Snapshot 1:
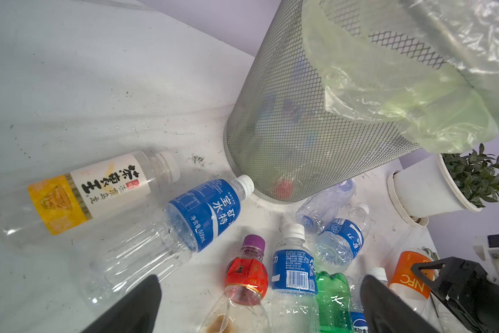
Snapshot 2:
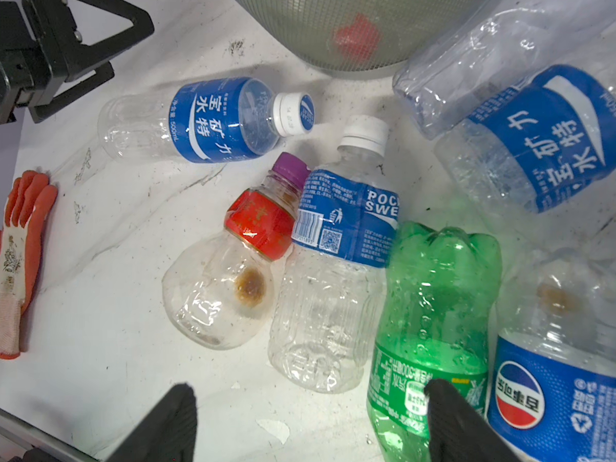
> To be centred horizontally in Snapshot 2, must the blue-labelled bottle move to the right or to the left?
Left.
